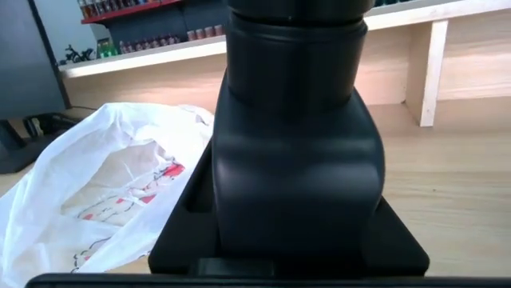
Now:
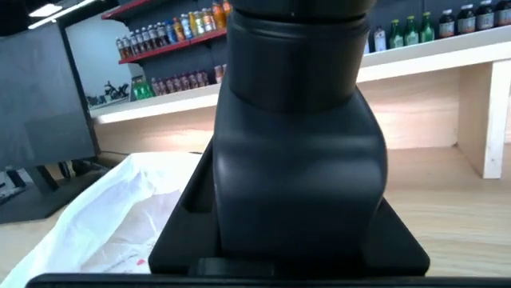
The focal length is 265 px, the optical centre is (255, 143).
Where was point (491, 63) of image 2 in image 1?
[431, 24]
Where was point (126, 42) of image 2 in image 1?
[89, 0]
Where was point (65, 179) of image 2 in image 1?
[31, 138]
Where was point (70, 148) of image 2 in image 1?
[37, 101]
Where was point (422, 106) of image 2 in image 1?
[378, 65]
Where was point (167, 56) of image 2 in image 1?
[135, 17]
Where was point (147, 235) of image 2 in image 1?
[125, 181]
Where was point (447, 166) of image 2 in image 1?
[394, 119]
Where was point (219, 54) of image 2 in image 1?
[193, 19]
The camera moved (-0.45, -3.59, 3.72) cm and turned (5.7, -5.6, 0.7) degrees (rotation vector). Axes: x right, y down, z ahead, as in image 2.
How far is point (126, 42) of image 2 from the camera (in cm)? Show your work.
Same point in image 1: (89, 0)
Lens distortion: small
With the camera's turn undone = (89, 0) rotated by (-5.7, 5.6, -0.7) degrees = (128, 40)
Disparity in x = 128 − 126 = 2 px, too small to triangulate
Estimated depth ≈ 236.1 cm
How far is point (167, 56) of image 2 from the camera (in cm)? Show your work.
Same point in image 1: (135, 17)
Lens distortion: small
With the camera's turn undone = (135, 17) rotated by (-5.7, 5.6, -0.7) degrees = (168, 53)
Disparity in y = 53 − 56 = -3 px, too small to triangulate
Estimated depth ≈ 234.5 cm
